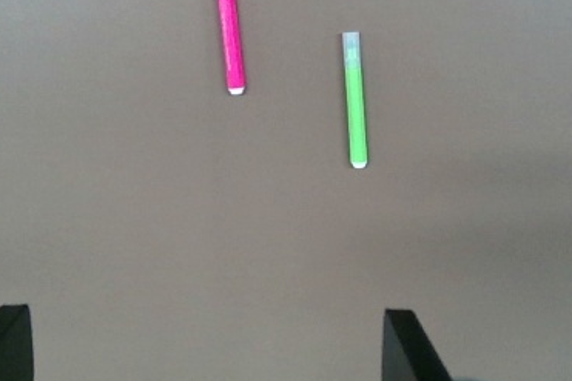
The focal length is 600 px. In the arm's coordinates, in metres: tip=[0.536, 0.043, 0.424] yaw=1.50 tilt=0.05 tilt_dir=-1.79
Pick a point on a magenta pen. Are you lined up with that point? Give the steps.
Magenta pen: pixel (232, 26)
Going straight down, the gripper lands at: (260, 120)
Offset right in the picture ~ -0.028 m
Offset up in the picture ~ 0.092 m
Picture right, in the arm's axes = (cos(yaw), sin(yaw)) = (cos(1.50), sin(1.50)) = (0.071, 0.997)
Picture up, in the arm's axes = (-sin(yaw), cos(yaw)) = (-0.997, 0.071)
Move = offset right * picture right + offset up * picture up = -0.028 * (0.071, 0.997) + 0.092 * (-0.997, 0.071) = (-0.094, -0.021) m
Target = tip + move = (0.536, 0.043) + (-0.094, -0.021) = (0.442, 0.022) m
Distance to move = sqrt((-0.094)**2 + (-0.021)**2) = 0.096 m
Lined up (within 0.02 m)? 0.096 >= 0.02, so no
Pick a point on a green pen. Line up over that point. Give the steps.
Green pen: pixel (356, 101)
Going straight down, the gripper lands at: (260, 120)
Offset right in the picture ~ 0.093 m
Offset up in the picture ~ 0.020 m
Picture right, in the arm's axes = (cos(yaw), sin(yaw)) = (cos(1.50), sin(1.50)) = (0.071, 0.997)
Picture up, in the arm's axes = (-sin(yaw), cos(yaw)) = (-0.997, 0.071)
Move = offset right * picture right + offset up * picture up = 0.093 * (0.071, 0.997) + 0.020 * (-0.997, 0.071) = (-0.013, 0.094) m
Target = tip + move = (0.536, 0.043) + (-0.013, 0.094) = (0.523, 0.137) m
Distance to move = sqrt((-0.013)**2 + 0.094**2) = 0.095 m
Lined up before moving (within 0.02 m)? 0.095 >= 0.02, so no
